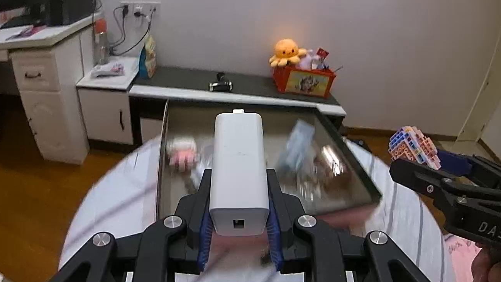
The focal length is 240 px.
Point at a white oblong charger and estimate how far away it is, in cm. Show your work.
Location: (238, 157)
Edges: (212, 173), (266, 173)
Apparent span = 266 - 212 = 54 px
Physical span ≈ 2.2 cm
Distance from the camera = focal length · physical span / apparent span = 240 · 2.2 / 54 = 9.8 cm
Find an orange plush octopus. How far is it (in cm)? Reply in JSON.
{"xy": [286, 51], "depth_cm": 126.0}
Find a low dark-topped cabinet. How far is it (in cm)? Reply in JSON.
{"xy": [242, 86], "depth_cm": 132.0}
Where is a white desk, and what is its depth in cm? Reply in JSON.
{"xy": [45, 62], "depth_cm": 77.4}
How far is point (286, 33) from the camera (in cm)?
136.7
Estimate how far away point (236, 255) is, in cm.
23.5
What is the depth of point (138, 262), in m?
0.055
